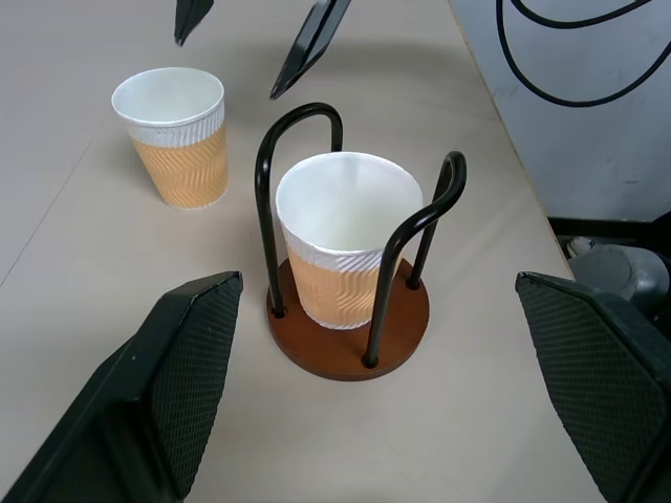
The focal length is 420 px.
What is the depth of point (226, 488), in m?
0.209
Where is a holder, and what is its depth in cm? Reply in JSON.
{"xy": [329, 353], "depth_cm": 24.7}
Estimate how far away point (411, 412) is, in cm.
23.8
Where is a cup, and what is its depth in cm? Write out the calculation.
Pixel: (171, 107)
Edge pixels: (166, 68), (173, 205)
Apparent size = √((173 - 166)² + (205 - 68)²) = 137 px
Real size ≈ 9.9 cm
Depth = focal length · real size / apparent size = 420 · 9.9 / 137 = 30.4 cm
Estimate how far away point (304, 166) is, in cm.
21.6
